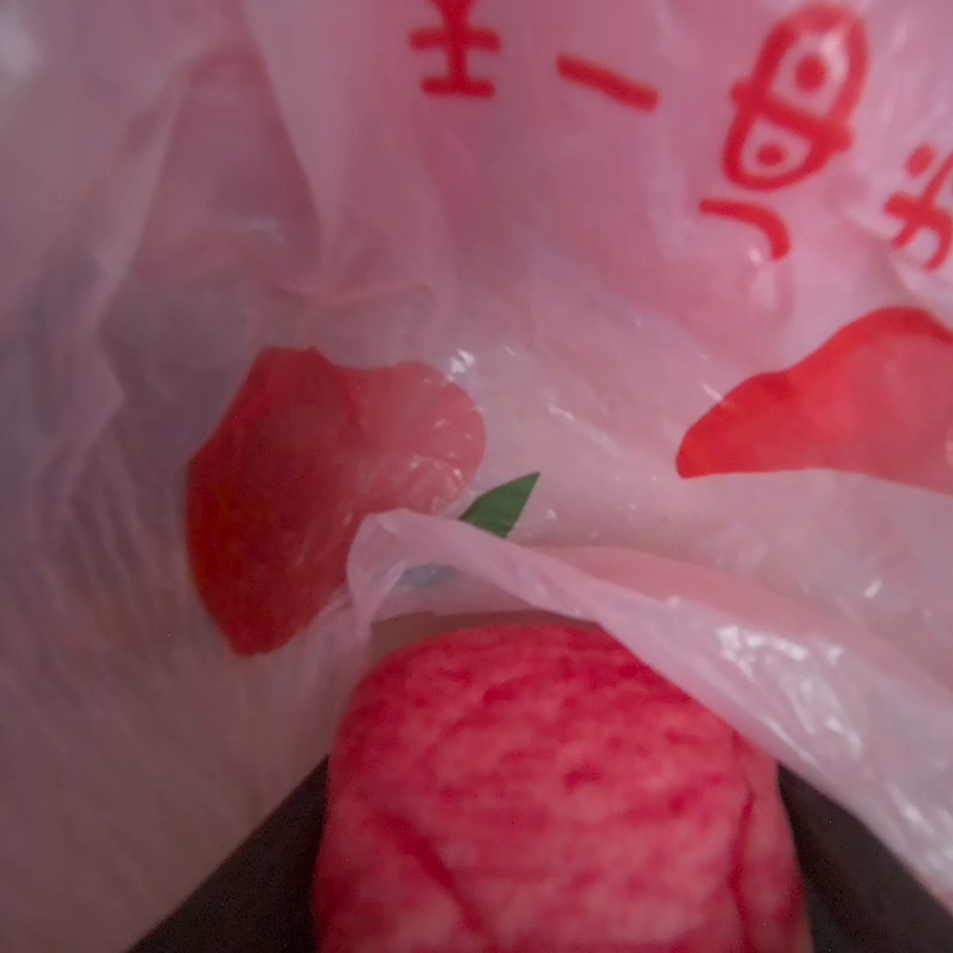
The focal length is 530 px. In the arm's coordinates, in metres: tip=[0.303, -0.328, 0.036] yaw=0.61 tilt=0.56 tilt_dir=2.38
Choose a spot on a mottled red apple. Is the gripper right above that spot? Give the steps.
Mottled red apple: at (556, 792)
Spot straight below the gripper: (553, 772)
Error right in the image ≈ 0.004 m
Error up in the image ≈ 0.012 m (measured in the arm's xy plane; from this camera angle, the point appears below the landing spot)
Image right, in the arm's axes = (cos(yaw), sin(yaw)) = (cos(0.61), sin(0.61)) = (0.820, 0.573)
Image up, in the arm's axes = (-sin(yaw), cos(yaw)) = (-0.573, 0.820)
Move = error right * image right + error up * image up = 0.004 * (0.820, 0.573) + 0.012 * (-0.573, 0.820) = (-0.004, 0.012) m
Goal = tip + move = (0.303, -0.328) + (-0.004, 0.012) = (0.299, -0.316) m
Distance to move = sqrt((-0.004)^2 + 0.012^2) = 0.013 m
Lined up (within 0.02 m)? 0.013 < 0.02, so yes
